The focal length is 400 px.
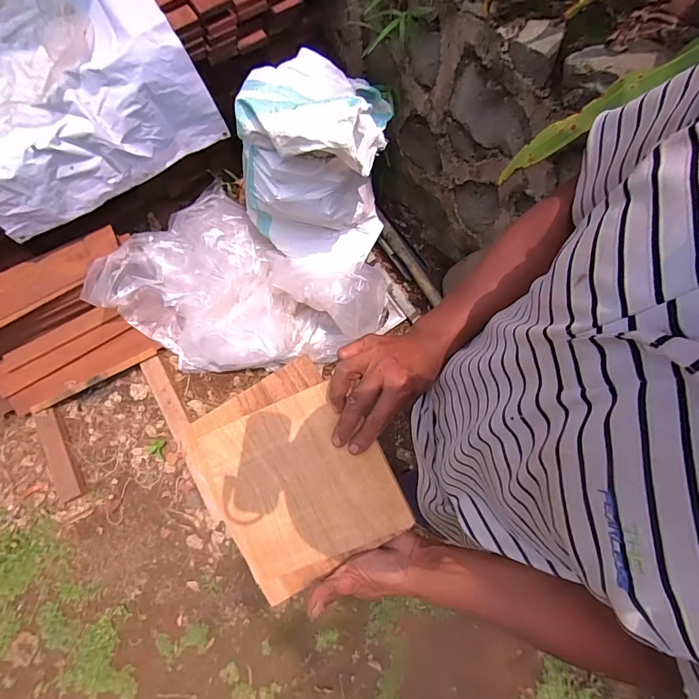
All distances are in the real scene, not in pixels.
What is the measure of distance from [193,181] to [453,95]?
923 mm

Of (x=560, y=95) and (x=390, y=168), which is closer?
(x=560, y=95)

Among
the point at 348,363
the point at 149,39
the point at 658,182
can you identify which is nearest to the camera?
the point at 658,182

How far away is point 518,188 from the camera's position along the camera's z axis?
1.00 meters

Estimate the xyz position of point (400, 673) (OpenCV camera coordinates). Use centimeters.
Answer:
(15.5, 99.2, 122.1)

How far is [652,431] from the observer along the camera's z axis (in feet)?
0.64

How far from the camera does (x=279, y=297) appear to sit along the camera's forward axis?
55.94 inches

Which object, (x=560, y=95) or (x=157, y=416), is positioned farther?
(x=157, y=416)

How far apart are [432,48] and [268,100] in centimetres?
41.7

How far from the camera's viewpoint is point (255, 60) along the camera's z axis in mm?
1118

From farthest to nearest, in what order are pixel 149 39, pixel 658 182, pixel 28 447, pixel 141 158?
pixel 28 447, pixel 141 158, pixel 149 39, pixel 658 182

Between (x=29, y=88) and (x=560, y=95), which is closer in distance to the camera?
(x=560, y=95)

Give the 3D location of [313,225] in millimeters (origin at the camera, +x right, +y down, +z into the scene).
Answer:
(-112, -381, 1228)

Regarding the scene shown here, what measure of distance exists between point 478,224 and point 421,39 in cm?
50.2

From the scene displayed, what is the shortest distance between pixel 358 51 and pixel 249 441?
49.66 inches

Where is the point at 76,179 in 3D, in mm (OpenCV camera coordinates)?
(-747, -466, 1092)

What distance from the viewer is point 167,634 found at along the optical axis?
4.057ft

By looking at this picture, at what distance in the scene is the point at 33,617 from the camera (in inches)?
48.14

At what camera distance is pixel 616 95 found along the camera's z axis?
0.68 metres

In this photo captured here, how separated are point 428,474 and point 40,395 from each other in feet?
4.48

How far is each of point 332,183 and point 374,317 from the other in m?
0.47

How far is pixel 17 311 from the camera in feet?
3.98

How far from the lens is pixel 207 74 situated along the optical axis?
1089 millimetres
